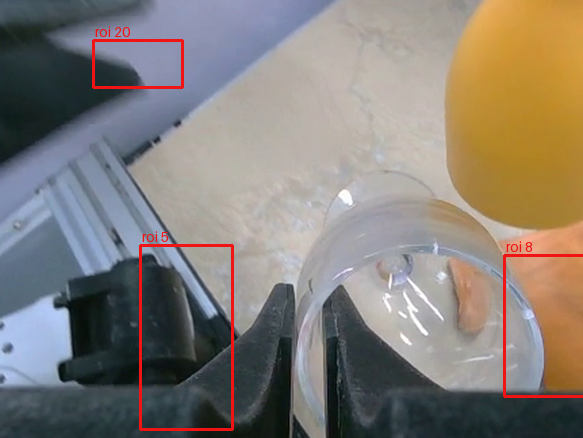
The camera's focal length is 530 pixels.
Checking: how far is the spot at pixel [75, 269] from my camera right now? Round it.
54 centimeters
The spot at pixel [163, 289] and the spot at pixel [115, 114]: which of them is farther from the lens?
the spot at pixel [115, 114]
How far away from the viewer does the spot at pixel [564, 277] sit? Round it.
37 centimeters
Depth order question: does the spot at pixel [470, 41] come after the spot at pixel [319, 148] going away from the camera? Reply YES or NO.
NO
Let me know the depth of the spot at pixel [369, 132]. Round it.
51 centimeters
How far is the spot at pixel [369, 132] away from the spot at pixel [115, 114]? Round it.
28 centimeters
